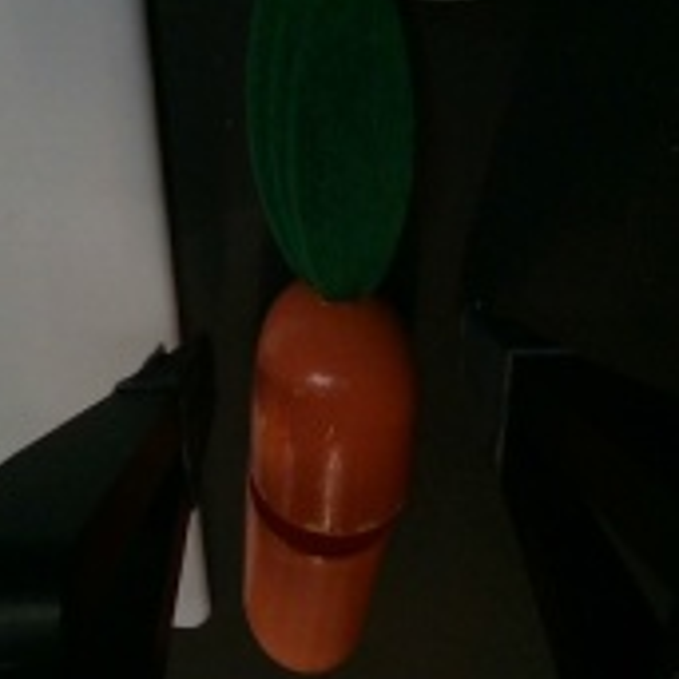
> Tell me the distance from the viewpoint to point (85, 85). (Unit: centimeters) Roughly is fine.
11 cm.
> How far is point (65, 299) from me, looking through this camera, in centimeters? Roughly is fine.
13 cm.
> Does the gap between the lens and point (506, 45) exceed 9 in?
No.
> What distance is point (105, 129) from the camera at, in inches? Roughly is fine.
4 in.
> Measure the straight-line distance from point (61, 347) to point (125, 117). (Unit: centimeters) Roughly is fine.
4 cm.
